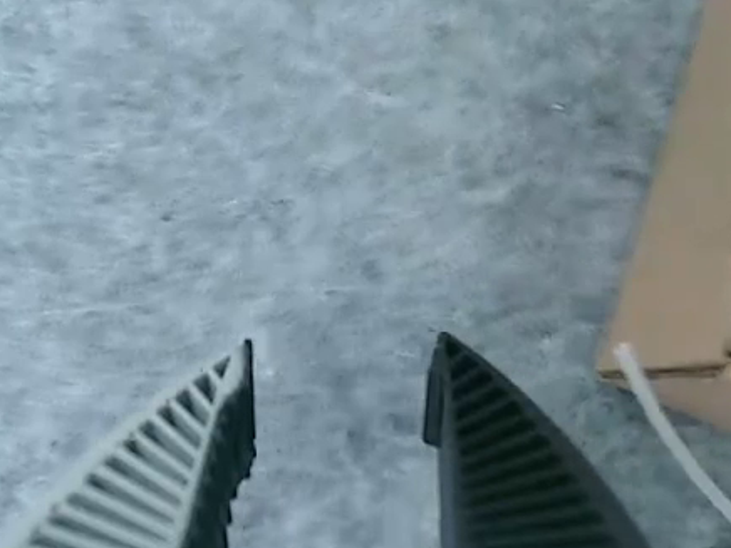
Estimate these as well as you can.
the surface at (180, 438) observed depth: 10.7 cm
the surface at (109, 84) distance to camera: 16.0 cm
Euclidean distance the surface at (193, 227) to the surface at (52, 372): 4.1 cm
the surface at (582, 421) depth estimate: 16.0 cm
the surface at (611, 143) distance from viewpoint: 16.8 cm
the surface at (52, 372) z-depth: 15.2 cm
